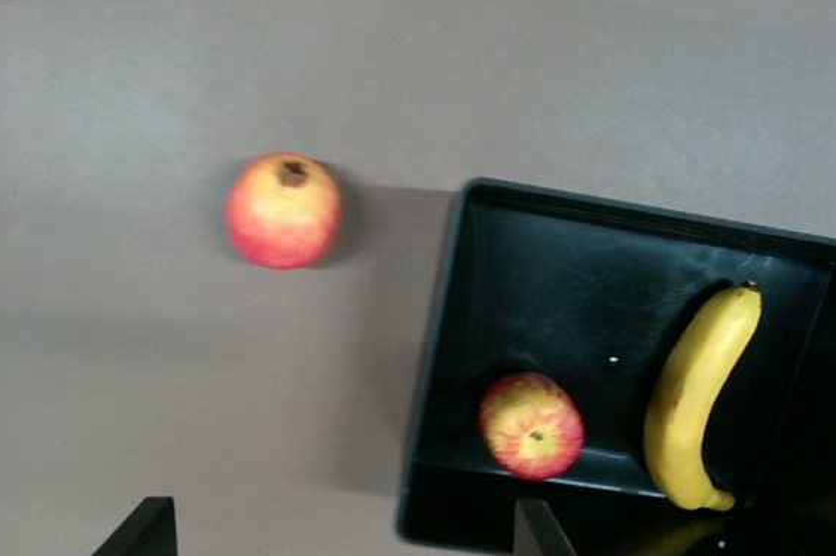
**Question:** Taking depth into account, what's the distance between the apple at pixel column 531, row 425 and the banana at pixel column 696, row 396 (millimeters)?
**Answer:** Roughly 132 millimetres.

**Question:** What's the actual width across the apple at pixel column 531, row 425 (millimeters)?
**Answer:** Roughly 69 millimetres.

